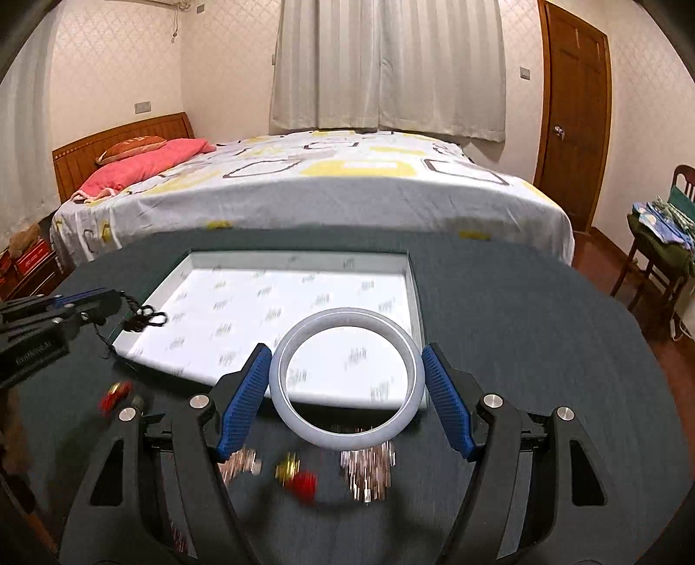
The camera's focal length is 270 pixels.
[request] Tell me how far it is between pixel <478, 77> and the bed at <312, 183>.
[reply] 165.9 cm
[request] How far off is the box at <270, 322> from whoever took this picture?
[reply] 27.9 cm
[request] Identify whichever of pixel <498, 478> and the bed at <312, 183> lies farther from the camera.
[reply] the bed at <312, 183>
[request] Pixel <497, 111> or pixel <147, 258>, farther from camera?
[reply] pixel <497, 111>
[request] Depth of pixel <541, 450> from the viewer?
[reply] 5.5 cm
